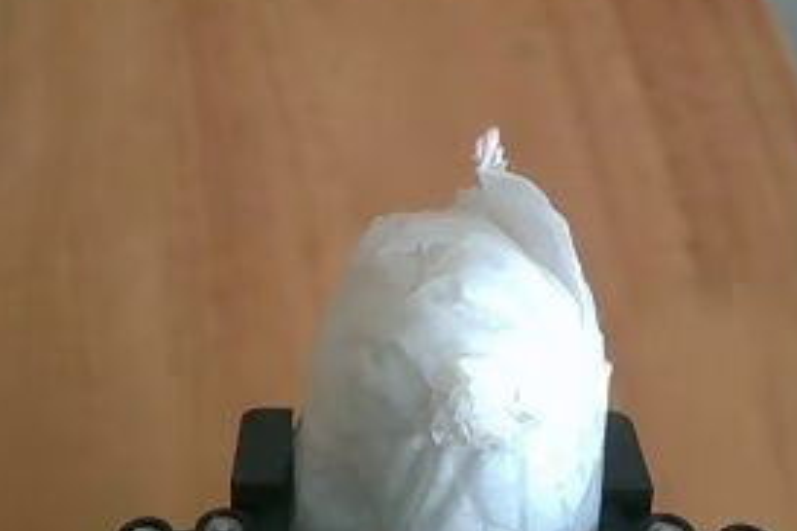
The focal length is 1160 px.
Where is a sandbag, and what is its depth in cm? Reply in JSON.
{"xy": [453, 389], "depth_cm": 12.9}
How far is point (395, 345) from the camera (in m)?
0.135
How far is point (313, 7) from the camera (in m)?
0.309
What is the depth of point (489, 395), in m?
0.129
